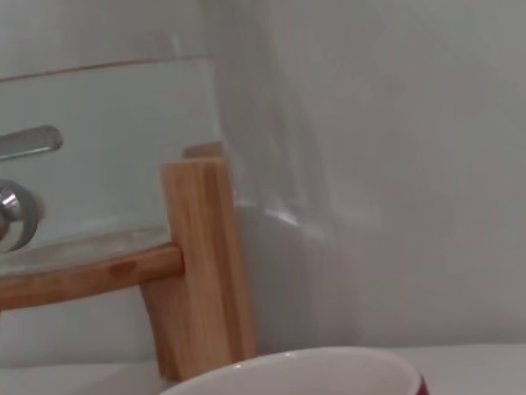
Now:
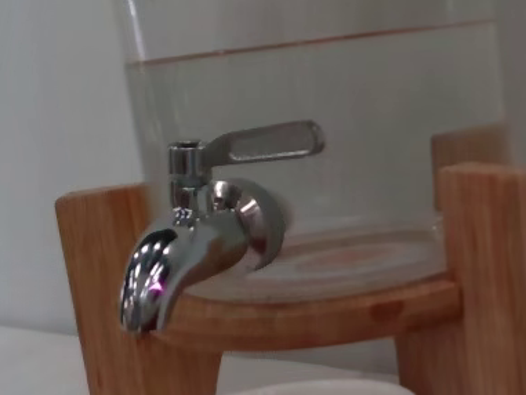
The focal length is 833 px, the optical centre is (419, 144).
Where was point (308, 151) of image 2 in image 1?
[49, 147]
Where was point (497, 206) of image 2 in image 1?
[201, 185]
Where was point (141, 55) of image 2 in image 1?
out of view
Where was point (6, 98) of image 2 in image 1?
out of view
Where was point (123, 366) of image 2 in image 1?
out of view
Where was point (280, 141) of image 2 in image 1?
[29, 143]
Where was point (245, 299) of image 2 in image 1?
[8, 273]
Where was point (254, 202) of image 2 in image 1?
[13, 196]
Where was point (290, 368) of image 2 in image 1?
[63, 369]
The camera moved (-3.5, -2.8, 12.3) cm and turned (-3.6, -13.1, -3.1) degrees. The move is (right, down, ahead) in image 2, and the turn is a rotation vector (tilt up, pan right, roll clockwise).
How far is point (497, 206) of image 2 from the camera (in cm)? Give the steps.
Same point in image 1: (201, 185)
Lens distortion: small
Without the rotation = (201, 185) rotated by (3.6, 13.1, 3.1) degrees = (396, 126)
Shift in x = 396 - 497 = -101 px
Pixels from centre = 396 - 419 = -23 px
Depth = (focal length * move right - pixels from centre * move ahead) / shift = (833 * (-3.5) - (-23) * 12.3) / (-101) = (-2915.5 - (-282.9)) / (-101) = -2632.6 / (-101) = 26.1 cm
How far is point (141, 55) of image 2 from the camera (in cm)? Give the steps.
Same point in image 1: out of view, so can't triangulate
Depth ≈ 30.1 cm
